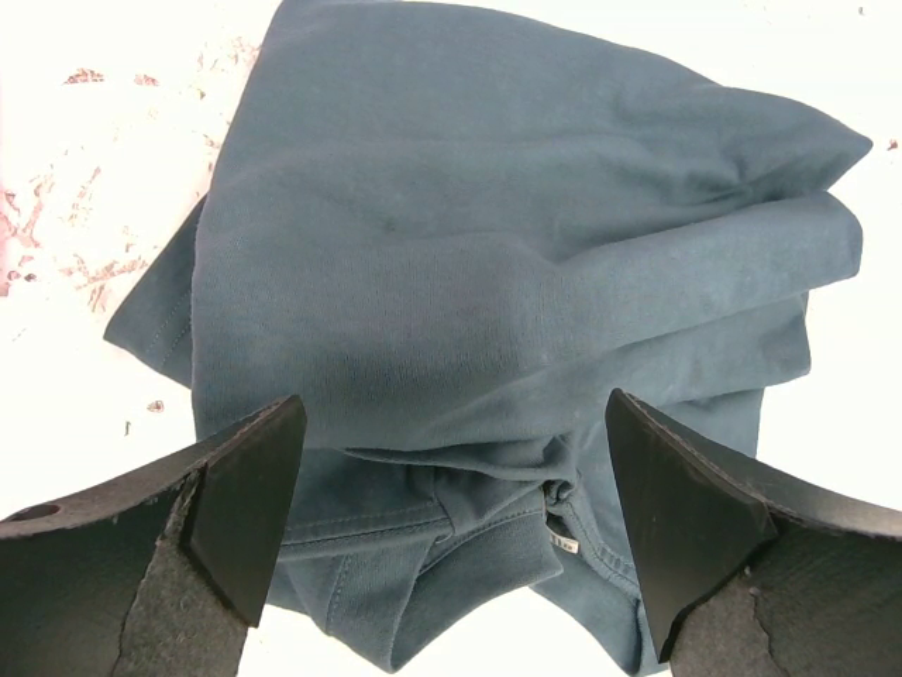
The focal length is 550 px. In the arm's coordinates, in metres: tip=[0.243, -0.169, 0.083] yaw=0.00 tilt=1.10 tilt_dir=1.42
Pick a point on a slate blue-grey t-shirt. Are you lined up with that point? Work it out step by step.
Slate blue-grey t-shirt: at (477, 222)
Going straight down, the gripper lands at: (433, 415)
Offset right in the image ≈ 0.019 m
Offset up in the image ≈ 0.070 m
Image right, in the arm's axes = (cos(yaw), sin(yaw)) = (cos(0.00), sin(0.00)) = (1.000, 0.000)
Image up, in the arm's axes = (-sin(yaw), cos(yaw)) = (0.000, 1.000)
Move = offset right * image right + offset up * image up = 0.019 * (1.000, 0.000) + 0.070 * (0.000, 1.000) = (0.019, 0.070) m
New position = tip + move = (0.243, -0.169) + (0.019, 0.070) = (0.262, -0.099) m
Length of the move = sqrt(0.019^2 + 0.070^2) = 0.073 m
Lined up (within 0.02 m)? 0.073 >= 0.02, so no
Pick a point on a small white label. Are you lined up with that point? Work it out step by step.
Small white label: at (565, 543)
Going straight down, the gripper lands at: (433, 415)
Offset right in the image ≈ 0.061 m
Offset up in the image ≈ -0.047 m
Image right, in the arm's axes = (cos(yaw), sin(yaw)) = (cos(0.00), sin(0.00)) = (1.000, 0.000)
Image up, in the arm's axes = (-sin(yaw), cos(yaw)) = (0.000, 1.000)
Move = offset right * image right + offset up * image up = 0.061 * (1.000, 0.000) + (-0.047) * (0.000, 1.000) = (0.061, -0.047) m
New position = tip + move = (0.243, -0.169) + (0.061, -0.047) = (0.304, -0.216) m
Length of the move = sqrt(0.061^2 + (-0.047)^2) = 0.077 m
Lined up (within 0.02 m)? 0.077 >= 0.02, so no
